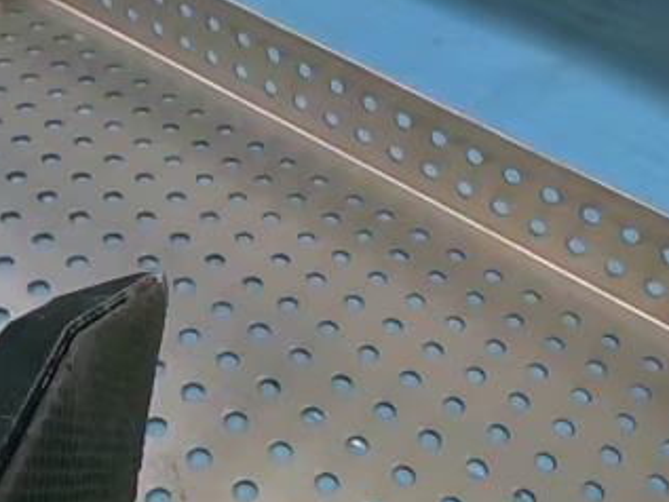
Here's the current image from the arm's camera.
what depth is the point at x=513, y=488 at
Answer in a sentence. -> The distance between the lens and the point at x=513, y=488 is 22.5 centimetres.
i need the depth for the point at x=100, y=273
Answer in a sentence. -> Along the camera's viewing axis, the point at x=100, y=273 is 25.6 centimetres out.
quick check: the point at x=296, y=435 or the point at x=651, y=296 closer to cam? Answer in a sentence. -> Weighing the point at x=296, y=435 against the point at x=651, y=296 for camera distance, the nearer is the point at x=296, y=435.
